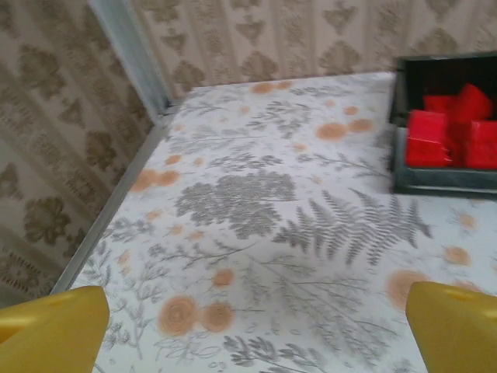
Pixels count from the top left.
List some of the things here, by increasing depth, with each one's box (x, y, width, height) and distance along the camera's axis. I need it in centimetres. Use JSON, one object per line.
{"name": "red cube", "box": [464, 120, 33, 49], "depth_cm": 29.5}
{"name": "red cube", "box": [405, 110, 45, 57], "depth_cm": 30.9}
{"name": "red cube", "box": [449, 84, 43, 43], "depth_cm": 34.1}
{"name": "red cube", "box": [423, 96, 33, 17], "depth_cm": 37.5}
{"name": "black plastic box", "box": [389, 52, 108, 146], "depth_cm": 37.6}

